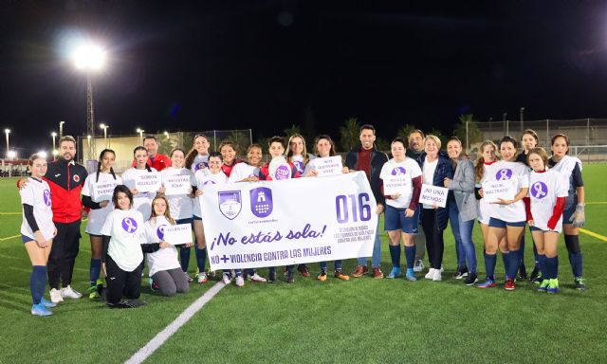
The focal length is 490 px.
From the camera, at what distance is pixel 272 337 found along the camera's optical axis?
170 inches

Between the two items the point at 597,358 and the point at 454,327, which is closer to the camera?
the point at 597,358

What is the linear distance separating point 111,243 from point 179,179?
4.25ft

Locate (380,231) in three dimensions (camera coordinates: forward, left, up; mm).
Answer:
(10891, -1729, -1114)

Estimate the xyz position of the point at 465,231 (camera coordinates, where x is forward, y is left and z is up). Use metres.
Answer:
(6.17, -2.05, -0.63)

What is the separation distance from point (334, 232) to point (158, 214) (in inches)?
88.6

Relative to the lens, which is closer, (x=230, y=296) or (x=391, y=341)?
(x=391, y=341)

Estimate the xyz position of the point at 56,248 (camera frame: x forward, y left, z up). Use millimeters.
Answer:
(5738, 2911, -788)

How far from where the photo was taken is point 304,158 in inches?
265

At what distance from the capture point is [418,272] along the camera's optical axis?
679cm

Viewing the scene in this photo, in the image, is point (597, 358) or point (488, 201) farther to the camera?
point (488, 201)

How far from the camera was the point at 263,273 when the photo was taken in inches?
275

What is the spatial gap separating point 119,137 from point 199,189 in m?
36.0

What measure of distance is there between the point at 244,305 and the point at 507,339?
2.69 metres

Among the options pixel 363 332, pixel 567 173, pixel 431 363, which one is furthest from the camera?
pixel 567 173

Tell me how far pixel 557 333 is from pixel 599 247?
471 centimetres

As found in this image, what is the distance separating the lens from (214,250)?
6.27 metres

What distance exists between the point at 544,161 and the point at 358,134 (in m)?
56.7

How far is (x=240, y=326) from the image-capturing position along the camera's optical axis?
15.3 feet

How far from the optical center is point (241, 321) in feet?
15.8

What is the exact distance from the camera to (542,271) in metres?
5.70

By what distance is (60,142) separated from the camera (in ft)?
19.2

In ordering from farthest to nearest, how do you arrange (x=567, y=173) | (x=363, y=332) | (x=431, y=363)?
1. (x=567, y=173)
2. (x=363, y=332)
3. (x=431, y=363)
